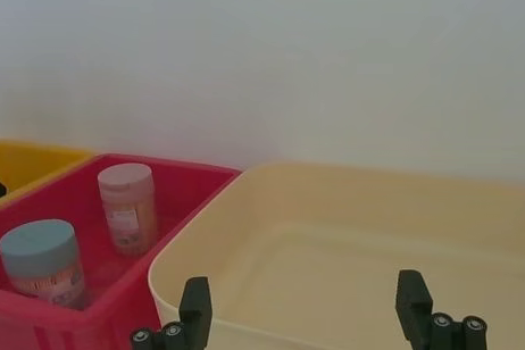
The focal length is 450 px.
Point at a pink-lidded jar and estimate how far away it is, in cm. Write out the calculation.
Pixel: (126, 184)
Opposite edges: (106, 212), (154, 204)
Apparent span = √((154 - 106)² + (212 - 204)²) = 49 px
True span ≈ 4.4 cm
Distance from the camera = focal length × true span / apparent span = 450 × 4.4 / 49 = 40.4 cm
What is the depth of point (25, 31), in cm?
49.6
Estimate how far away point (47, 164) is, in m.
0.53
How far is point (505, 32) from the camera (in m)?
0.37
